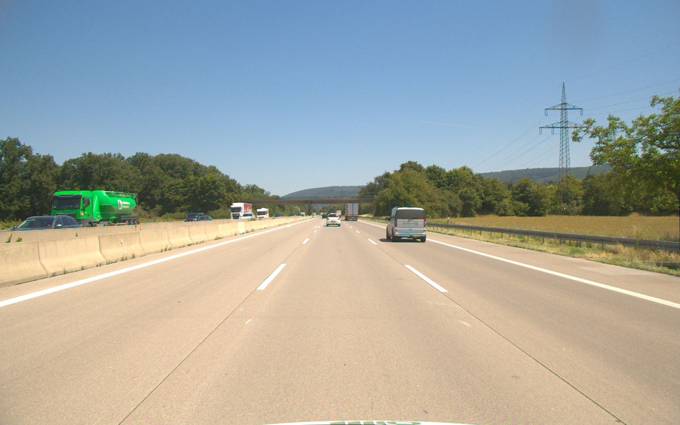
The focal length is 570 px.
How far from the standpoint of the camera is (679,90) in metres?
29.3

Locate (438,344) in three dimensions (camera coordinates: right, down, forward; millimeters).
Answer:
(1117, 1541, 6836)

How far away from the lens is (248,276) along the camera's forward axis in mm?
14067

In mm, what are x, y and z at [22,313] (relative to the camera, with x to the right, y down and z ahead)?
(-4882, 1510, 8638)

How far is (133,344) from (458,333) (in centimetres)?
406

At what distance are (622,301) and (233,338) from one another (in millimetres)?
7189

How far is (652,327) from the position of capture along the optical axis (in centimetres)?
796

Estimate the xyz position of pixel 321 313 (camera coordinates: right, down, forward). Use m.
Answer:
(-0.38, 1.54, 8.89)

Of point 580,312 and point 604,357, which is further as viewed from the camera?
point 580,312

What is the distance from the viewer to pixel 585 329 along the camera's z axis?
7.70 metres

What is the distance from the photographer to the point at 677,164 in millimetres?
30209

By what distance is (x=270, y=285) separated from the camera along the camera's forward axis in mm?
12279

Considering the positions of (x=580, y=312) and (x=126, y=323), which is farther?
(x=580, y=312)

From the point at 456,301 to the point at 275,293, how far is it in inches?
137

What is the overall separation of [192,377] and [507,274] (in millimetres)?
11246

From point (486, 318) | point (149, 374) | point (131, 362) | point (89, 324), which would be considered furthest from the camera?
point (486, 318)

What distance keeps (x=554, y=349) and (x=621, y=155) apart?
27.9m

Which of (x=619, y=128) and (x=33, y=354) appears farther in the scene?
(x=619, y=128)

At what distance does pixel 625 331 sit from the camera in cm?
768

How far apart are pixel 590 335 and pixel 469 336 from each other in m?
1.58

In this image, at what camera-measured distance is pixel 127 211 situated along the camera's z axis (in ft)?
181

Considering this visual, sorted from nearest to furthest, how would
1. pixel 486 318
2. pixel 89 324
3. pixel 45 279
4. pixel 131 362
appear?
pixel 131 362 < pixel 89 324 < pixel 486 318 < pixel 45 279

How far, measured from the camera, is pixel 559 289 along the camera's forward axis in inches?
472
